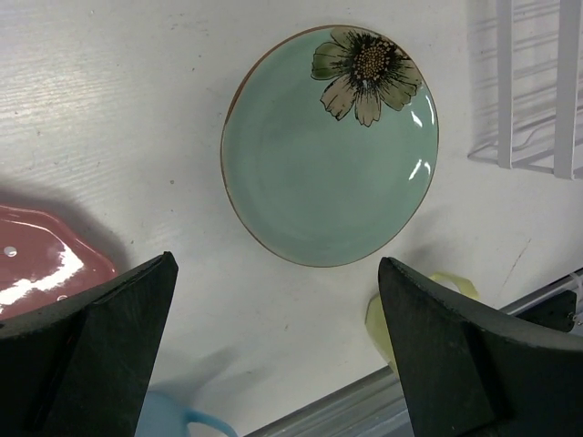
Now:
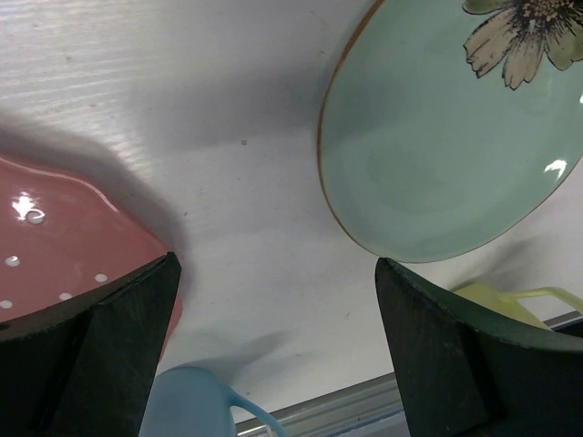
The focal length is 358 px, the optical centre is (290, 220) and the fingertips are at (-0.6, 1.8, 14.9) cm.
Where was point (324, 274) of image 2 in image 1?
[257, 289]
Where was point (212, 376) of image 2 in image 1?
[171, 401]
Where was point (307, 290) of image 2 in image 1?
[245, 305]
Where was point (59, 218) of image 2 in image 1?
[29, 250]
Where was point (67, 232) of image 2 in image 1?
[36, 262]
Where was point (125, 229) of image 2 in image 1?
[83, 256]
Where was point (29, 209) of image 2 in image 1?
[5, 245]
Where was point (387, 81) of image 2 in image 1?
[269, 128]
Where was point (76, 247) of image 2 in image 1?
[44, 274]
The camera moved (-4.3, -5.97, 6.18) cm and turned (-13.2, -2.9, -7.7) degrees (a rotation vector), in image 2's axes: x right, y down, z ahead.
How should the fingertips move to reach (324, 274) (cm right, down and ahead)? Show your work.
Match in image 1: (257, 289)
Lens distortion: small
With the camera's turn undone = (257, 289) rotated by (13.2, 2.9, 7.7) degrees = (272, 202)
Parallax in y = 202 − 274 = -72 px
Pixels from centre = 202 − 220 = -18 px
Depth = (focal length × move down − pixels from centre × move ahead) ÷ parallax = (358 × (-5.97) − (-18) × 6.18) ÷ (-72) = (-2137.26 − (-111.24)) ÷ (-72) = -2026.02 ÷ (-72) = 28.1 cm
Right of the camera = (x − centre x) × depth ÷ focal length = (324 − 290) × 28.1 ÷ 358 = 2.7 cm
Down from the camera = (y − centre y) × depth ÷ focal length = (274 − 220) × 28.1 ÷ 358 = 4.2 cm
From the fingertips = (right, down, depth) − fingertips = (2.7, 4.2, 28.1) − (-0.6, 1.8, 14.9) = (3.3, 2.4, 13.2) cm
Between the fingers? no
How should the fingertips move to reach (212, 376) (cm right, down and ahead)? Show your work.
Match in image 1: (171, 401)
Lens distortion: small
With the camera's turn undone = (171, 401) rotated by (13.2, 2.9, 7.7) degrees = (183, 291)
Parallax in y = 291 − 376 = -85 px
Pixels from centre = 291 − 220 = 71 px
Depth = (focal length × move down − pixels from centre × move ahead) ÷ parallax = (358 × (-5.97) − 71 × 6.18) ÷ (-85) = (-2137.26 − 438.78) ÷ (-85) = -2576.04 ÷ (-85) = 30.3 cm
Right of the camera = (x − centre x) × depth ÷ focal length = (212 − 290) × 30.3 ÷ 358 = -6.6 cm
Down from the camera = (y − centre y) × depth ÷ focal length = (376 − 220) × 30.3 ÷ 358 = 13.2 cm
From the fingertips = (right, down, depth) − fingertips = (-6.6, 13.2, 30.3) − (-0.6, 1.8, 14.9) = (-6.0, 11.4, 15.4) cm
Between the fingers? no
